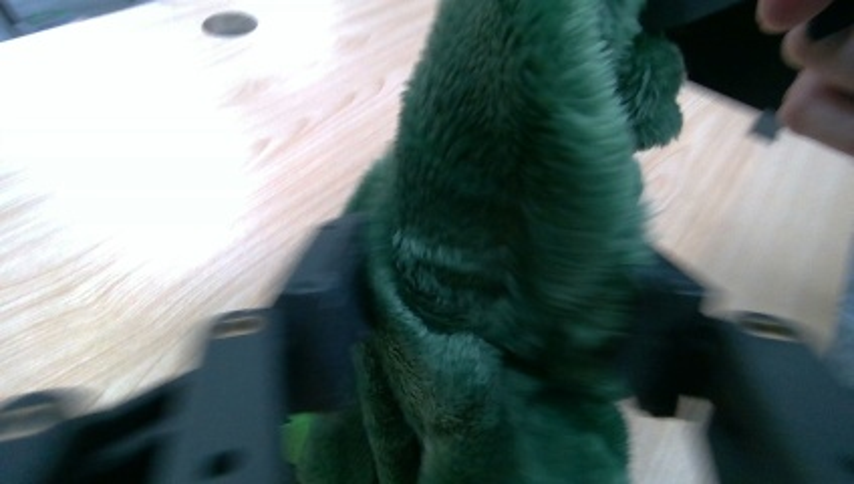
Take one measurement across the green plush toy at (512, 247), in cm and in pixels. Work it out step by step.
Actual size: about 5.4 cm
Opposite edges: (369, 227), (636, 266)
Apparent size = sqrt((636 - 369)^2 + (266 - 227)^2) = 270 px
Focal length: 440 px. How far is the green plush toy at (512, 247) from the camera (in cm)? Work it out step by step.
Distance from the camera = focal length * actual size / apparent size = 440 * 5.4 / 270 = 8.8 cm
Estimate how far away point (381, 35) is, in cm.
42.1
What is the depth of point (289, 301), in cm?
7.4
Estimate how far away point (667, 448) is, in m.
0.196
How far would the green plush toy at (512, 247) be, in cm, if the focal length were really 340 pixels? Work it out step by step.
Distance from the camera = focal length * actual size / apparent size = 340 * 5.4 / 270 = 6.8 cm
